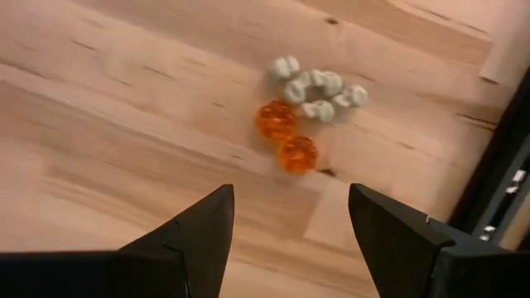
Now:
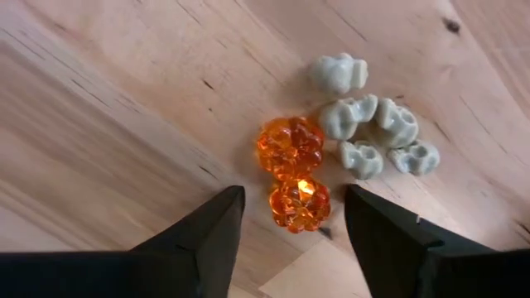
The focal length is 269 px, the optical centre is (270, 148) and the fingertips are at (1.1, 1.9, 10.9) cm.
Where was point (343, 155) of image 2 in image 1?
[305, 110]
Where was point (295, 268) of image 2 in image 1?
[321, 209]
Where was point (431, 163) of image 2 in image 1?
[360, 94]
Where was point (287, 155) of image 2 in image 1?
[275, 124]
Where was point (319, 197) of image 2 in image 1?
[305, 142]
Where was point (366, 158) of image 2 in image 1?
[319, 106]
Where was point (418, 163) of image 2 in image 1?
[351, 97]
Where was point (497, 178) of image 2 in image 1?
[420, 90]
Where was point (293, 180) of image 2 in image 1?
[284, 137]
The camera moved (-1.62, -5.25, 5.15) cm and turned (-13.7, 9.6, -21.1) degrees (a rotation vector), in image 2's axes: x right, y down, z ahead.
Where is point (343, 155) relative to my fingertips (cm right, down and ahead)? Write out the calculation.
Match in image 1: (305, 110)
Lens distortion: small
Corrected for the turn = (305, 110) rotated by (13.7, -9.6, 21.1) degrees = (285, 51)
Parallax in y = 51 - 155 = -104 px
Pixels from centre = 51 - 148 = -97 px
Depth = (focal length × move down - pixels from centre × move ahead) / parallax = (269 × (-5.25) - (-97) × 5.15) / (-104) = (-1412.25 - (-499.55)) / (-104) = -912.7 / (-104) = 8.8 cm
Right of the camera = (x - centre x) × depth / focal length = (343 - 270) × 8.8 / 269 = 2.4 cm
Down from the camera = (y - centre y) × depth / focal length = (155 - 148) × 8.8 / 269 = 0.2 cm
Offset = (right, down, depth) - fingertips = (2.4, 0.2, 8.8) - (1.1, 1.9, 10.9) = (1.3, -1.7, -2.1) cm
If I closed now, would that point be between the fingertips? no
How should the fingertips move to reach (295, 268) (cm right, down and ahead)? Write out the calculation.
Match in image 1: (321, 209)
Lens distortion: small
Corrected for the turn = (321, 209) rotated by (13.7, -9.6, 21.1) degrees = (263, 150)
Parallax in y = 150 - 268 = -118 px
Pixels from centre = 150 - 148 = 2 px
Depth = (focal length × move down - pixels from centre × move ahead) / parallax = (269 × (-5.25) - 2 × 5.15) / (-118) = (-1412.25 - 10.3) / (-118) = -1422.55 / (-118) = 12.1 cm
Right of the camera = (x - centre x) × depth / focal length = (295 - 270) × 12.1 / 269 = 1.1 cm
Down from the camera = (y - centre y) × depth / focal length = (268 - 148) × 12.1 / 269 = 5.4 cm
Offset = (right, down, depth) - fingertips = (1.1, 5.4, 12.1) - (1.1, 1.9, 10.9) = (0.0, 3.5, 1.2) cm
If I closed now, would that point be between the fingertips? no
